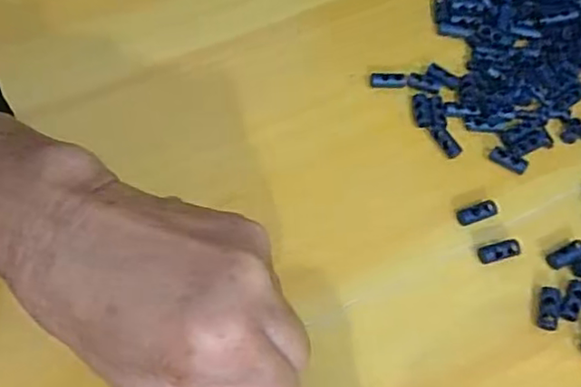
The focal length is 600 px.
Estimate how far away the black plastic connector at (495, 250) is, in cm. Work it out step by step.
Endpoints: (477, 257), (520, 246)
Physical span ~ 2.1 cm
Span in pixels = sqrt((520 - 477)**2 + (257 - 246)**2) = 44 px
Depth = focal length * physical span / span in pixels = 600 * 2.1 / 44 = 28.6 cm
